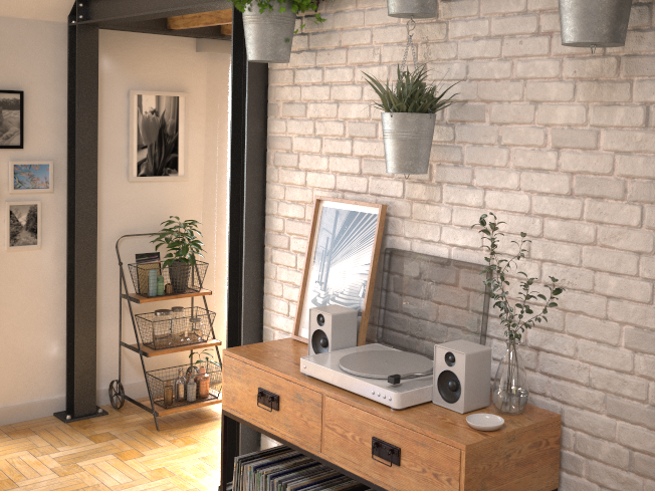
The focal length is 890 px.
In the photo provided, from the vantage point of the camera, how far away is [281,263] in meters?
3.90

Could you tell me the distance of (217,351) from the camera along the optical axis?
579cm

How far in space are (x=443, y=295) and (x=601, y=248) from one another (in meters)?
0.67

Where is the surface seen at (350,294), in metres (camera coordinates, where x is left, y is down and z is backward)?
(-0.09, 0.19, -3.39)

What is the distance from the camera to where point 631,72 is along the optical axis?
246cm

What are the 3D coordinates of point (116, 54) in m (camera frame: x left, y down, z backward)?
(1.31, -1.19, -5.57)

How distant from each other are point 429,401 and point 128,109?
352 centimetres

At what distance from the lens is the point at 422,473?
8.56 ft

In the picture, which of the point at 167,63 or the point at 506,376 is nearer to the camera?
the point at 506,376

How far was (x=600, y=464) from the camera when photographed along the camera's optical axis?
266cm

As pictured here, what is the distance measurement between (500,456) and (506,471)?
0.19ft

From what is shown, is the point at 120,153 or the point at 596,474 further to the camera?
the point at 120,153

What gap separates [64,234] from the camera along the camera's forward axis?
5.53m

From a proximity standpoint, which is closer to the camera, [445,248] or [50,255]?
[445,248]

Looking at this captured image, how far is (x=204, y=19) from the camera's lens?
5.26m

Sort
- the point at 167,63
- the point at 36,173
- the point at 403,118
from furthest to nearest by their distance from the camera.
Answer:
the point at 167,63, the point at 36,173, the point at 403,118

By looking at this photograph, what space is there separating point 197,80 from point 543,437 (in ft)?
13.0

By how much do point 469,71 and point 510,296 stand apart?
77 centimetres

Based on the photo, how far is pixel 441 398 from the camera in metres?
2.79

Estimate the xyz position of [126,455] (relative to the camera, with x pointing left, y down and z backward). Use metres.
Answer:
(1.08, 1.13, -4.99)

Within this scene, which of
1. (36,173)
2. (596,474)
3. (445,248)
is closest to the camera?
(596,474)

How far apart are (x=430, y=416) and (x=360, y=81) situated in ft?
4.45

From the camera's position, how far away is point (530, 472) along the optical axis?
266cm
